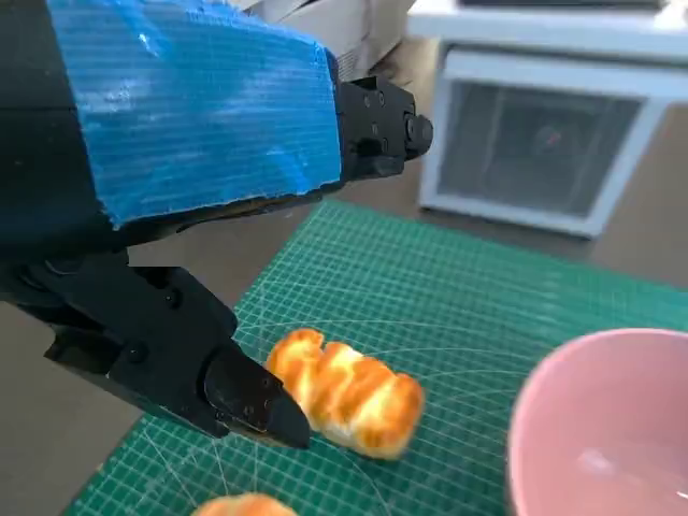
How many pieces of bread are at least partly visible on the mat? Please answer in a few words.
Two pieces.
Check the length of the long glazed bread at column 346, row 391. Answer in millimeters. Roughly is fine. Return JSON.
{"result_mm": 110}
how wide the long glazed bread at column 346, row 391 is in millimeters? Roughly is fine. Return JSON.
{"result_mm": 58}
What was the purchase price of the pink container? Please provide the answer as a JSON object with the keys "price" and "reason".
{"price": null, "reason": "The price cannot be determined from the photo."}
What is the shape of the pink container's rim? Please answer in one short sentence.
The visible part of the rim is rounded.
